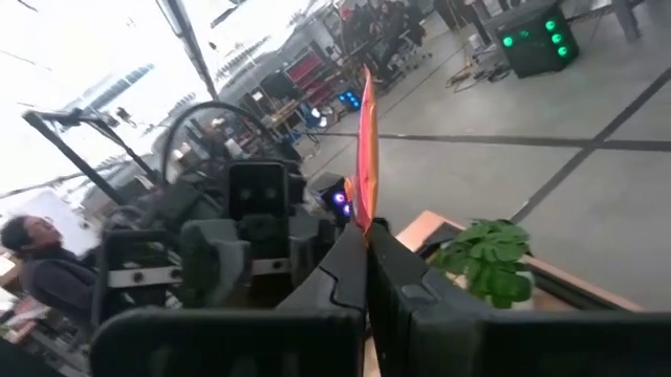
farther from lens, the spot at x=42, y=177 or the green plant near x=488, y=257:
the spot at x=42, y=177
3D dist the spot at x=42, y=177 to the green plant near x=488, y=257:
4.85 m
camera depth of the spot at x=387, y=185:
3.16 m
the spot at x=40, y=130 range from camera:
1.55 m
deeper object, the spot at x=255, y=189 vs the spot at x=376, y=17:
the spot at x=376, y=17
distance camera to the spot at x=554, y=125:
2.25 m
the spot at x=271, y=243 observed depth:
0.22 m
